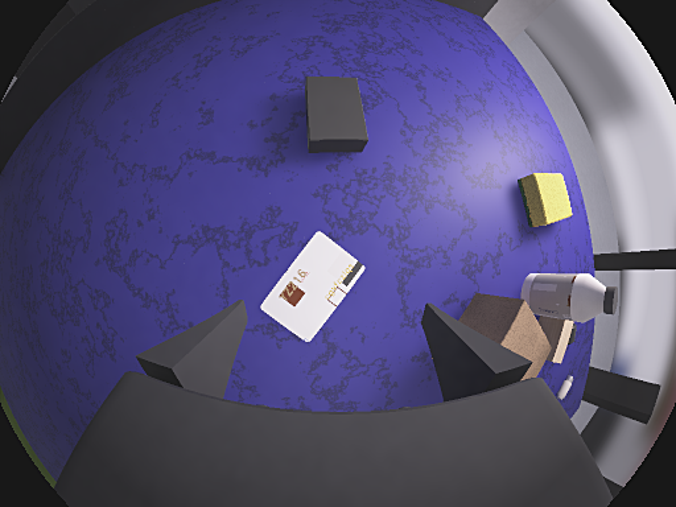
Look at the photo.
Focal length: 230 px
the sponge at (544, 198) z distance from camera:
213 millimetres
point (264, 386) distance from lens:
186 millimetres
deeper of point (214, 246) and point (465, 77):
point (465, 77)
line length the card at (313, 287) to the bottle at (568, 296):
282 millimetres
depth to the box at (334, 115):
182 millimetres
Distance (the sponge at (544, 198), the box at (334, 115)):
286 millimetres
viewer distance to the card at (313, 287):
197 millimetres
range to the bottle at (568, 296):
161 millimetres
